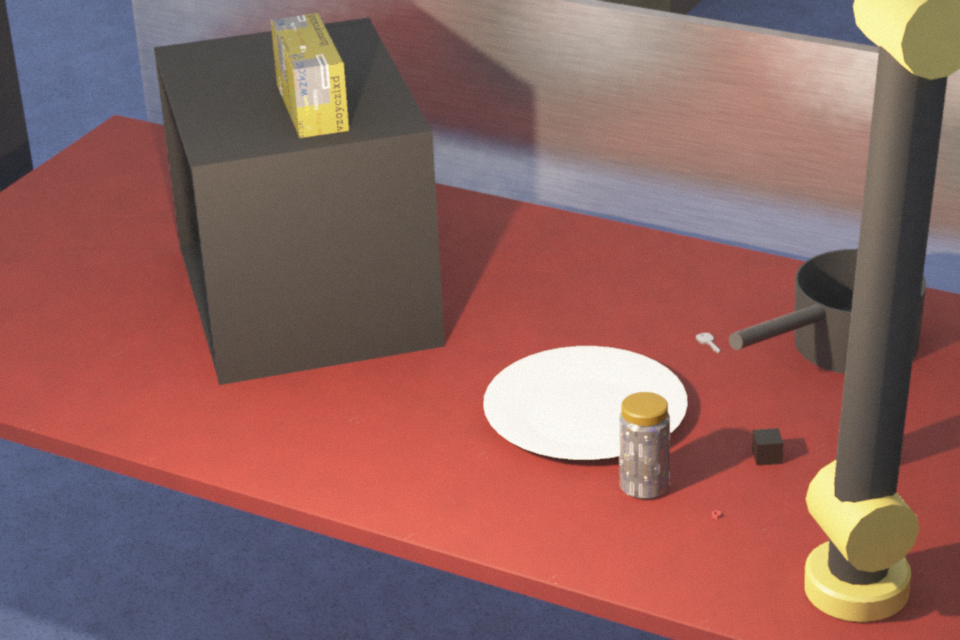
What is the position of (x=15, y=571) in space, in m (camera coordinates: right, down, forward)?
(-0.765, 0.414, 3.466)

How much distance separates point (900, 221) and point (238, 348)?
39.66 inches

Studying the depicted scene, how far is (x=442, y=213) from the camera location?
3.169 meters

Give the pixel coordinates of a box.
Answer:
(309,75)

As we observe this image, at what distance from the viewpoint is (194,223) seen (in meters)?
3.073

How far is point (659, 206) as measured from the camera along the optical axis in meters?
3.200

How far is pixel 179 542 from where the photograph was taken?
11.536 ft

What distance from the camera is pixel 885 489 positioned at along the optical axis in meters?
2.261

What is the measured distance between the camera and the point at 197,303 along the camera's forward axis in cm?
294.2

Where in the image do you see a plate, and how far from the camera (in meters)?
(575, 399), 2.717 meters

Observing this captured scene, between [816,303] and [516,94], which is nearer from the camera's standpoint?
[816,303]

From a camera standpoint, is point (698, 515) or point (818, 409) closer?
point (698, 515)

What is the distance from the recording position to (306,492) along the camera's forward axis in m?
2.573

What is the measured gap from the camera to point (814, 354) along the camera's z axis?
2.765 m

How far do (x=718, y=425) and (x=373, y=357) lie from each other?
481mm

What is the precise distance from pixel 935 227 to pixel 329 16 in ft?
3.303

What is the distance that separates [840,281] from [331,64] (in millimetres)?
761

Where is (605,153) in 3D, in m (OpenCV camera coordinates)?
(0.191, -0.253, 3.200)

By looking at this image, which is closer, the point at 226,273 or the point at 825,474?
the point at 825,474
